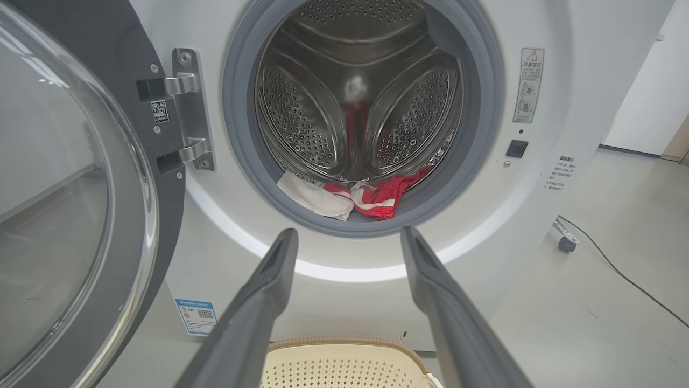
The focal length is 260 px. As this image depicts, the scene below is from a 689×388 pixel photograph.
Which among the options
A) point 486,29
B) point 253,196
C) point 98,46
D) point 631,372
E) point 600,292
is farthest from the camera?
point 600,292

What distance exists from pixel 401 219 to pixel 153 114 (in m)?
0.327

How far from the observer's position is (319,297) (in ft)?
1.564

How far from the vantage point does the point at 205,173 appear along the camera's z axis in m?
0.349

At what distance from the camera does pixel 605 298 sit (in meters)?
0.784

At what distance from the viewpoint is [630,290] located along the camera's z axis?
0.820 meters

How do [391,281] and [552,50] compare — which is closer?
[552,50]

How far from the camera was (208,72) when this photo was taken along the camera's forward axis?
293mm

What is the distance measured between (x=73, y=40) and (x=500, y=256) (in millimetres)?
532

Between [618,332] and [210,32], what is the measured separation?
1123 mm

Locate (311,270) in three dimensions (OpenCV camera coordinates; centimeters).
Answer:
(-5.6, 10.7, 44.5)

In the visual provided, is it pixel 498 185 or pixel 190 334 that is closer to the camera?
pixel 498 185

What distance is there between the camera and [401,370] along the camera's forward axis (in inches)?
17.01

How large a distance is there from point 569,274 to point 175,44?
3.882 feet

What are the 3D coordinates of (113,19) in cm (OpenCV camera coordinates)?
(-18.2, -14.7, 19.2)

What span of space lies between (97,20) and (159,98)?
3.12 inches

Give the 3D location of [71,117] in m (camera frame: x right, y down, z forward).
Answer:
(-0.205, -0.067, 0.185)

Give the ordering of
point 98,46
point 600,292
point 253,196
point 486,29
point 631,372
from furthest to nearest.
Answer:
point 600,292 → point 631,372 → point 253,196 → point 486,29 → point 98,46

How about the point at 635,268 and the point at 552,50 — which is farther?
the point at 635,268

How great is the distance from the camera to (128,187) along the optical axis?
21.4 centimetres

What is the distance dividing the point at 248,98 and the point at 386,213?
0.242 meters

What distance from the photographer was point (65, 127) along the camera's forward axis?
185mm

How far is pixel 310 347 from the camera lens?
0.430 meters
